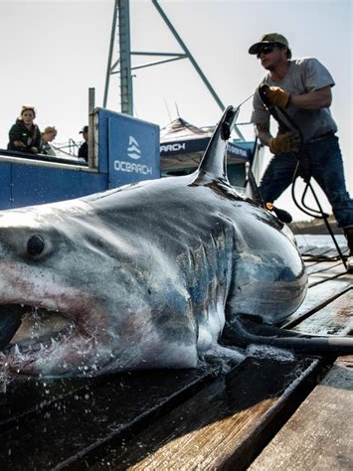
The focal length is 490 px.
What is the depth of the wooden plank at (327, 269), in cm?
438.5
